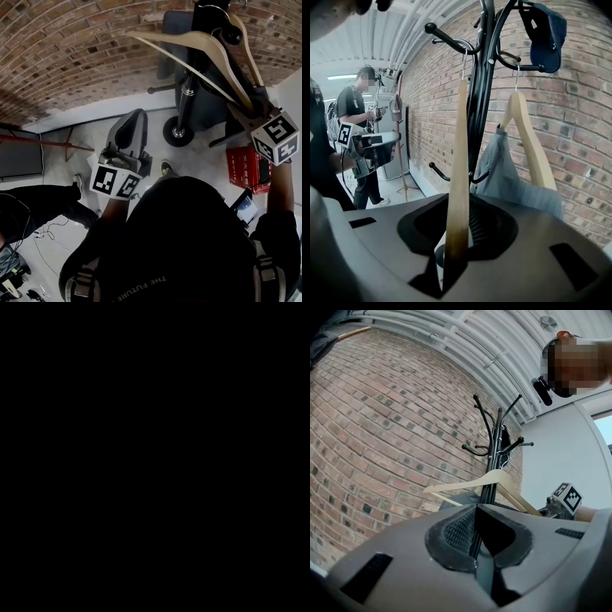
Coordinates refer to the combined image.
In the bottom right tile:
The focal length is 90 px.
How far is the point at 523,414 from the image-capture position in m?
1.097

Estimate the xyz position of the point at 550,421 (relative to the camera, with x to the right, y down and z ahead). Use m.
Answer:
(1.397, -0.640, 0.915)

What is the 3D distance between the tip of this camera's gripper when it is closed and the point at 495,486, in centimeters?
21.6

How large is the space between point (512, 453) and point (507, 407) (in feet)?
2.647

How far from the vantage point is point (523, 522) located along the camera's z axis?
0.053 meters

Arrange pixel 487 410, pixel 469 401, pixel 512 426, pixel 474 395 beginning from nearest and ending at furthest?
pixel 474 395, pixel 469 401, pixel 487 410, pixel 512 426

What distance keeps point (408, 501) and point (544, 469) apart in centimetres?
137.4

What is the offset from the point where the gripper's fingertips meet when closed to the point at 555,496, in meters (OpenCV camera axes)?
(0.261, 0.060, 0.067)

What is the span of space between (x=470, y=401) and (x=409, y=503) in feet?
3.059

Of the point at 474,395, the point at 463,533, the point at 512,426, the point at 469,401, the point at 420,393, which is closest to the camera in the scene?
the point at 463,533

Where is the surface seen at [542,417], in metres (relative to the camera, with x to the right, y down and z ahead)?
(1.391, -0.786, 1.066)

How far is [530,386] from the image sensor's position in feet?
2.999

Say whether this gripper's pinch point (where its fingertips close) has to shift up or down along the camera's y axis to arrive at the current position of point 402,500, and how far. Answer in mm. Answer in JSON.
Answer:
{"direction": "down", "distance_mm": 134}

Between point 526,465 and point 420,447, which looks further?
point 526,465

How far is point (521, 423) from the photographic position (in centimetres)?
141.9

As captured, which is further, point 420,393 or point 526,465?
point 526,465

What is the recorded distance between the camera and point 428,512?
0.431m

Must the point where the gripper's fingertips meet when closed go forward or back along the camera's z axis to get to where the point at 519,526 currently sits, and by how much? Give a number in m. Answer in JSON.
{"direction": "back", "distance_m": 0.058}

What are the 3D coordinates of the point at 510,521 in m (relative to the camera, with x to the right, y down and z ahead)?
(0.040, 0.052, 0.061)

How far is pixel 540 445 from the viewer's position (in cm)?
97.7

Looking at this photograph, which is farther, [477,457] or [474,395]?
[477,457]

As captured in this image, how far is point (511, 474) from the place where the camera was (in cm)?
88.7

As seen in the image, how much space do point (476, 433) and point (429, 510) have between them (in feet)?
2.117

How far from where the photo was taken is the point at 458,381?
0.748 meters

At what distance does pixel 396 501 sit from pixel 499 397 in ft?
5.257

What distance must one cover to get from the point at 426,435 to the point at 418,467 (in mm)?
186

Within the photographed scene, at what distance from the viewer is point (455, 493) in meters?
0.529
